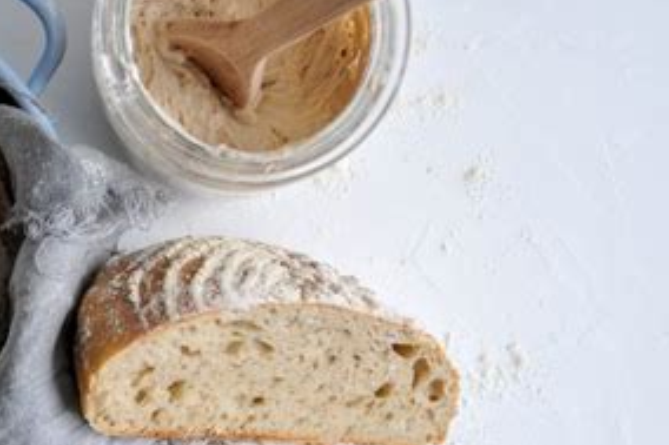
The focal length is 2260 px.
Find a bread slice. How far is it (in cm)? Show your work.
Location: (255, 351)
Endpoints: (81, 323), (458, 384)
Apparent span = √((458 - 81)² + (384 - 323)²) = 382 px
Real span ≈ 20.1 cm
Depth = focal length · real span / apparent span = 2260 · 20.1 / 382 = 118.9 cm
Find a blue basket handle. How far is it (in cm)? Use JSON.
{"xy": [41, 12], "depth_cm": 118.3}
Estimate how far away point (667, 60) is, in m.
1.350
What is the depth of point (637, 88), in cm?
134.7
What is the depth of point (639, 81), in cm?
134.7
